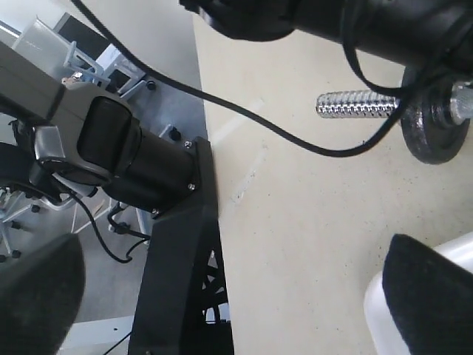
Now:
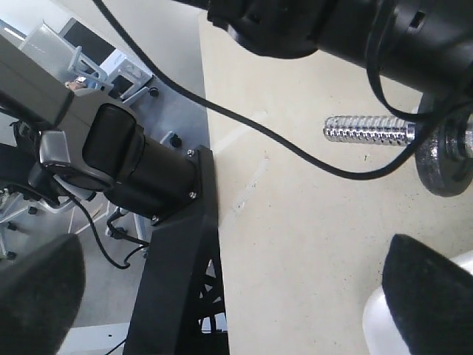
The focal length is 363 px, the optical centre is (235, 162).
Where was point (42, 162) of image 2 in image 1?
[38, 158]
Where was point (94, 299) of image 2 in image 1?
[100, 294]
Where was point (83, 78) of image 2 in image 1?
[80, 74]
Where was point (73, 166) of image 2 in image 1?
[68, 161]
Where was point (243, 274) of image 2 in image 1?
[244, 263]
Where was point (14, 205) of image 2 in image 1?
[17, 204]
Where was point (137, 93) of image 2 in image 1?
[134, 87]
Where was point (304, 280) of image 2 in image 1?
[304, 268]
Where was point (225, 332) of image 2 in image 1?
[229, 322]
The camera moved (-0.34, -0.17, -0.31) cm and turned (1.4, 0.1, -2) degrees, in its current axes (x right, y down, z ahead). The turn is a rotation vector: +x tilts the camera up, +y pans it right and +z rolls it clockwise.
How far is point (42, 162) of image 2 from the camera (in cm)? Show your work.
Match in image 1: (38, 158)
Lens distortion: small
With the camera's turn undone = (38, 158) rotated by (-1.4, -0.1, 2) degrees = (37, 160)
Disparity in x = 37 - 42 = -5 px, too small to triangulate
Estimated depth: about 39.0 cm
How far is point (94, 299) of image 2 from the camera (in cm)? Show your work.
Match in image 1: (100, 294)
Lens distortion: small
With the camera's turn undone = (100, 294) rotated by (-1.4, -0.1, 2) degrees = (93, 299)
Disparity in x = 93 - 94 = -1 px, too small to triangulate
Estimated depth: about 214.5 cm
